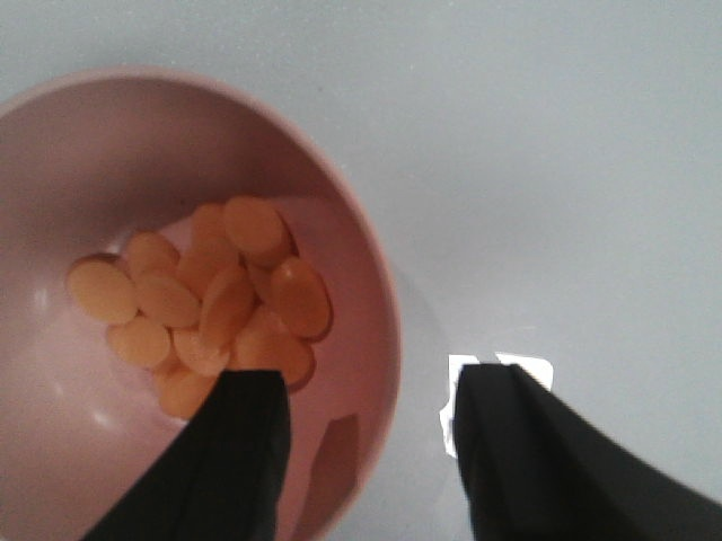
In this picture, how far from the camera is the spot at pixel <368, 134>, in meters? 0.194 m
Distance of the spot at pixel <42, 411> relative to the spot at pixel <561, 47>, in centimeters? 20.9 cm
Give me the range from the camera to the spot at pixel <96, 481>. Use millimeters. 177 mm
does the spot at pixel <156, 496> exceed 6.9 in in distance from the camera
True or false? false
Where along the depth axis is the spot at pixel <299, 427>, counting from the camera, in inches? 7.1 in
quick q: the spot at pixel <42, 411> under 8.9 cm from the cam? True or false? false
